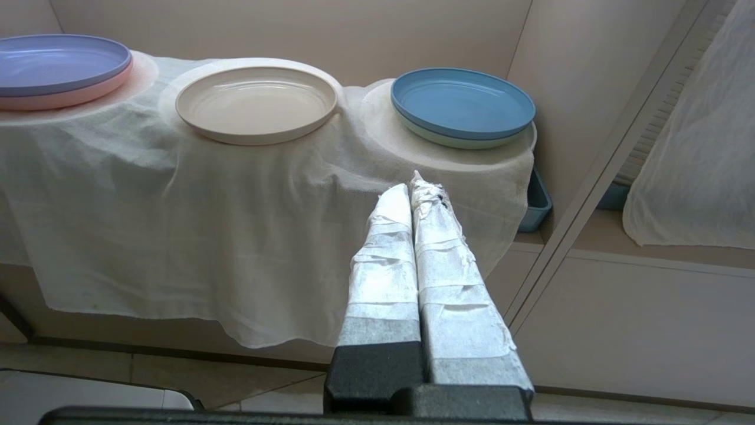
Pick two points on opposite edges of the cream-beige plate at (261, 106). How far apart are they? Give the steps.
Physical span ≈ 19.5 cm
Edge pixels: (176, 106), (335, 106)
Span in pixels = 335 − 176 = 159 px
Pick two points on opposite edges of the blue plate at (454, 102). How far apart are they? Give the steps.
Physical span ≈ 19.1 cm
Edge pixels: (391, 91), (533, 116)
Span in pixels = √((533 − 391)² + (116 − 91)²) = 144 px
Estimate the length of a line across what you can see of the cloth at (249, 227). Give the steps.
Physical span ≈ 40.4 cm
Edge pixels: (229, 334), (282, 60)
Span in pixels = √((282 − 229)² + (334 − 60)²) = 279 px
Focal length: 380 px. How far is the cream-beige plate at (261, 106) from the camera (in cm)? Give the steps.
Depth = focal length × physical span ÷ span in pixels = 380 × 19.5 ÷ 159 = 46.6 cm
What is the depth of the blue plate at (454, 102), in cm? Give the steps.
Depth = focal length × physical span ÷ span in pixels = 380 × 19.1 ÷ 144 = 50.4 cm
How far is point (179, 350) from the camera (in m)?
0.714
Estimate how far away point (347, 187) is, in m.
0.447
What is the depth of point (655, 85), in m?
0.338
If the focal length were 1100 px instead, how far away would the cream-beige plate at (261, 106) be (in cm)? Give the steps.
Depth = focal length × physical span ÷ span in pixels = 1100 × 19.5 ÷ 159 = 134.9 cm
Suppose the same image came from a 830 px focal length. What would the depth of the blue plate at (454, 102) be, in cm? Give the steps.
Depth = focal length × physical span ÷ span in pixels = 830 × 19.1 ÷ 144 = 110.1 cm
